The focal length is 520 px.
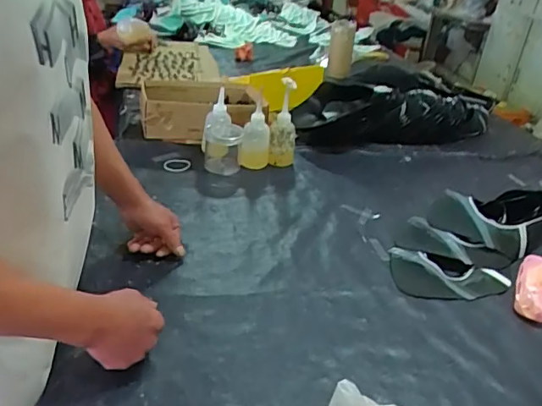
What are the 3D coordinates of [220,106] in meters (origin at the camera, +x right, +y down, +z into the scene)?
(-0.110, -0.210, 1.124)

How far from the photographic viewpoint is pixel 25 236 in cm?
50.8

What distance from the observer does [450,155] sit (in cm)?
131.6

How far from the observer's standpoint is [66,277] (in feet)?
1.920

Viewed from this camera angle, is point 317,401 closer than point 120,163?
Yes

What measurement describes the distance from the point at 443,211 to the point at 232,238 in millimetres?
402

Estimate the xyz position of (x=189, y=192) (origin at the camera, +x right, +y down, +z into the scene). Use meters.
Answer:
(-0.164, -0.021, 1.031)

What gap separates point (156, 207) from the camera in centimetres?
82.7

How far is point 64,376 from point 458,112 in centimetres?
118.7

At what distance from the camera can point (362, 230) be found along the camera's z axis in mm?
973

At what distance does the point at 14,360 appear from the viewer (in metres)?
0.546

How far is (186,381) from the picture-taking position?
0.617 m

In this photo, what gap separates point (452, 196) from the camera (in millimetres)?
972

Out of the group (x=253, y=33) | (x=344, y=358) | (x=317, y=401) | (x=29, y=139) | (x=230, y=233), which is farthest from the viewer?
(x=253, y=33)

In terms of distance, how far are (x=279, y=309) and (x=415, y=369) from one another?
0.670 ft

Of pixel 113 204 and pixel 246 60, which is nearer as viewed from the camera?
pixel 113 204

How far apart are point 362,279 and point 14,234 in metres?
0.522

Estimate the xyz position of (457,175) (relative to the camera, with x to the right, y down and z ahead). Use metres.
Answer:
(0.441, -0.065, 1.215)

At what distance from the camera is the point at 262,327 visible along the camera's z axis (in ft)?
2.365

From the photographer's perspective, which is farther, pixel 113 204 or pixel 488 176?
pixel 488 176

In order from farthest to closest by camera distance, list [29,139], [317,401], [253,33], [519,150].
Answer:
[253,33], [519,150], [317,401], [29,139]

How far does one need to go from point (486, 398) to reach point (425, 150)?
2.642ft

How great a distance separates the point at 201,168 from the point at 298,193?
0.720ft
